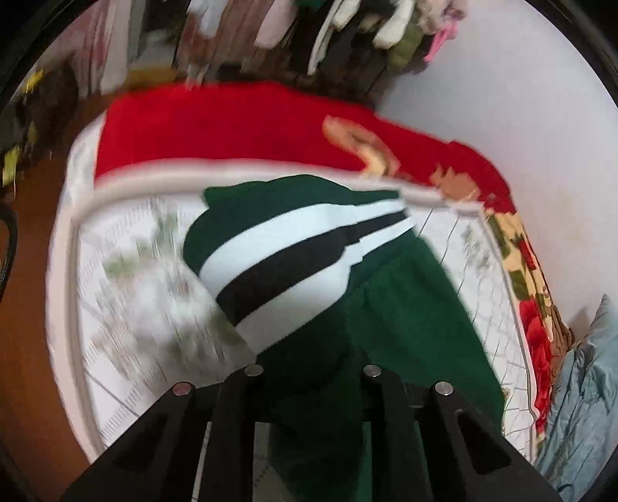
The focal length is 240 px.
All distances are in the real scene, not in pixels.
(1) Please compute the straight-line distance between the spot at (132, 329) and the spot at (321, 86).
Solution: about 1.579 m
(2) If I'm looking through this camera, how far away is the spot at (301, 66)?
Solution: about 0.867 m
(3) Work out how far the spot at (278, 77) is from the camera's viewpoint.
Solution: about 1.005 m
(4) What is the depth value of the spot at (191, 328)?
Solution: about 0.146 m
